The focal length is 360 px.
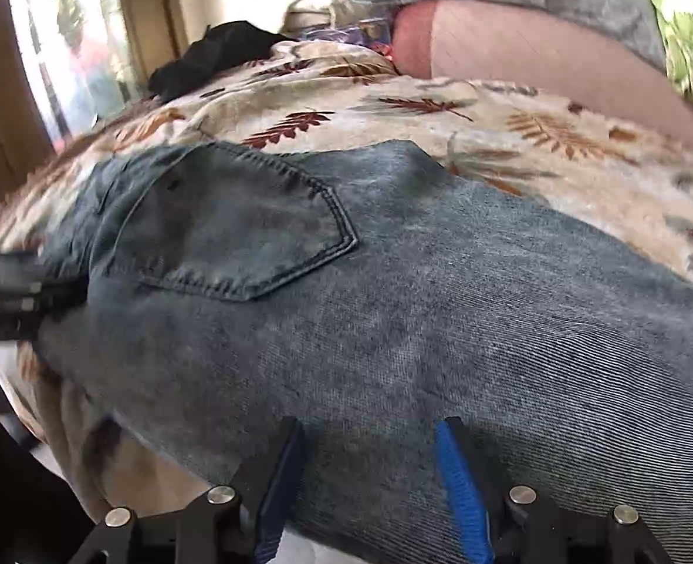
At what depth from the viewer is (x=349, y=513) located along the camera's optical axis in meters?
0.095

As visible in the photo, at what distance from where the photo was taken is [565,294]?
5.87 inches

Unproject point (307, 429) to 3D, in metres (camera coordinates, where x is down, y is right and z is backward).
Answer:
(0.049, -0.014, -0.113)

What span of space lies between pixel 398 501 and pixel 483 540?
43 millimetres

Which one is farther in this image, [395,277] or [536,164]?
[536,164]

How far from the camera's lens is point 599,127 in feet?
1.256

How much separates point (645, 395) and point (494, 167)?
22.1cm

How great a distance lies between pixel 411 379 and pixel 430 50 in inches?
26.48

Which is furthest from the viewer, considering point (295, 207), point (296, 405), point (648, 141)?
point (648, 141)

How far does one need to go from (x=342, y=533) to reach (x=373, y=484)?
1.9 cm

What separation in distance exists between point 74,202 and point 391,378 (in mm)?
287

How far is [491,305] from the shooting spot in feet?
0.482

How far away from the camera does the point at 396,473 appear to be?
0.334ft

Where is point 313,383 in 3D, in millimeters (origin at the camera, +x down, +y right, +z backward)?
(36, -12, -125)

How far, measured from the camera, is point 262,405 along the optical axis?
0.391 ft

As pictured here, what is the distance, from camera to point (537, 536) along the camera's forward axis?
5.1 centimetres

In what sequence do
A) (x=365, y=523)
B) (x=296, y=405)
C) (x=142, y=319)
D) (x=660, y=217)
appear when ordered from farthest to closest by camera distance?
(x=660, y=217), (x=142, y=319), (x=296, y=405), (x=365, y=523)

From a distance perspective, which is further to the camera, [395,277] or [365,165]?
[365,165]

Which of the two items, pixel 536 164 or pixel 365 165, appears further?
pixel 536 164

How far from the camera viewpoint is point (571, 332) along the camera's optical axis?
5.19 inches

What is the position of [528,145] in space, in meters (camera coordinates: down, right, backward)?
(-0.143, 0.178, -0.311)

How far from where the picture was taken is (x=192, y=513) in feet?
0.202

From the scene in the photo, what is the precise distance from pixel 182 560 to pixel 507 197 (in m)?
0.237
